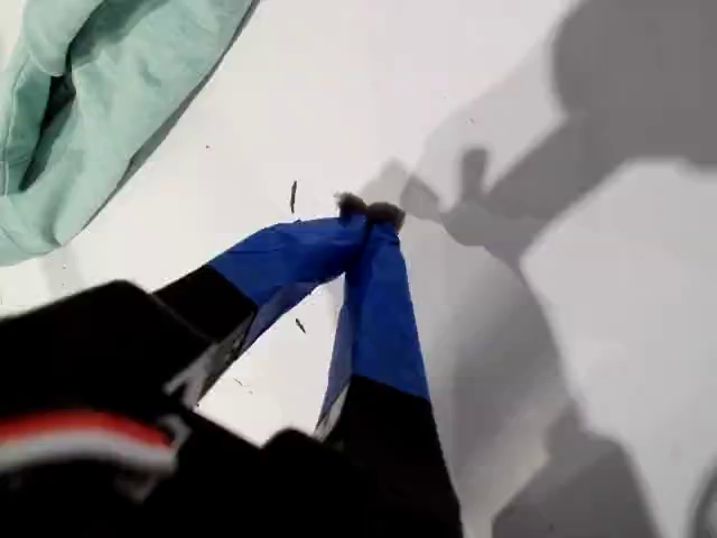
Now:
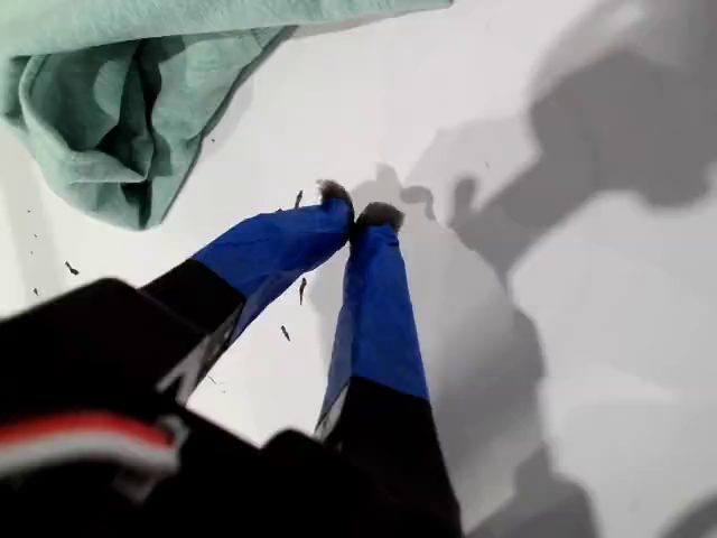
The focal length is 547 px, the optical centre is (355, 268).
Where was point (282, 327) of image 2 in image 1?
[297, 320]
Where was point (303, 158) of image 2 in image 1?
[293, 148]
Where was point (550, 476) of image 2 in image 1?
[583, 434]
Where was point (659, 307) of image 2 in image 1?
[669, 237]
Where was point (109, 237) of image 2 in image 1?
[128, 257]
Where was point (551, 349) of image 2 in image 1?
[564, 299]
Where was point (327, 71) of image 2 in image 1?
[305, 57]
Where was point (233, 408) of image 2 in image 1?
[262, 408]
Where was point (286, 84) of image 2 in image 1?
[268, 78]
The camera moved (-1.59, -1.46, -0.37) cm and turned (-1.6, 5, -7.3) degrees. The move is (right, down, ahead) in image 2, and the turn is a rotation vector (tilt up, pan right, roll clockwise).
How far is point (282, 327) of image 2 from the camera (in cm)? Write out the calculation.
Match in image 1: (297, 320)
Lens distortion: small
With the camera's turn undone = (297, 320) rotated by (1.6, -5, 7.3) degrees = (243, 294)
Parallax in x = 243 - 282 = -39 px
Pixels from centre = 243 - 355 = -112 px
Depth = (focal length * move right - pixels from centre * move ahead) / parallax = (547 * (-1.59) - (-112) * (-0.37)) / (-39) = (-869.73 - 41.44) / (-39) = -911.17 / (-39) = 23.4 cm
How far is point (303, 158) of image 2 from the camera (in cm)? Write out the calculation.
Match in image 1: (293, 148)
Lens distortion: small
With the camera's turn undone = (293, 148) rotated by (1.6, -5, 7.3) degrees = (261, 120)
Parallax in x = 261 - 303 = -42 px
Pixels from centre = 261 - 355 = -94 px
Depth = (focal length * move right - pixels from centre * move ahead) / parallax = (547 * (-1.59) - (-94) * (-0.37)) / (-42) = (-869.73 - 34.78) / (-42) = -904.51 / (-42) = 21.5 cm
